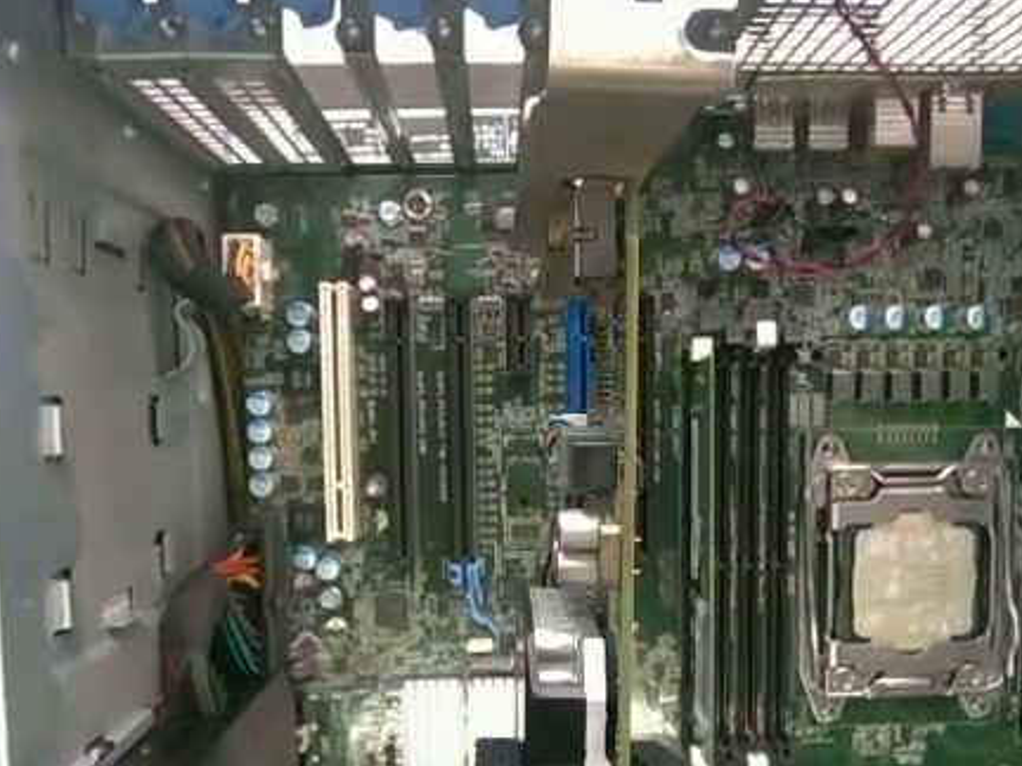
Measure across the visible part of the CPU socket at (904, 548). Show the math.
True size ≈ 8.2 cm
Edges: (902, 466), (910, 695)
Apparent size = √((910 - 902)² + (695 - 466)²) = 229 px
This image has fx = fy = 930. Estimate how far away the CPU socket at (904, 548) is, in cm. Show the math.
Distance = focal length · true size / apparent size = 930 · 8.2 / 229 = 33.3 cm
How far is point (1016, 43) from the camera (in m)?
0.259
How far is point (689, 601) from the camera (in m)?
0.327
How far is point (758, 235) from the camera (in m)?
0.318
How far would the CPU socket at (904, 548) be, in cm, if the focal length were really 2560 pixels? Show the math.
Distance = focal length · true size / apparent size = 2560 · 8.2 / 229 = 91.7 cm
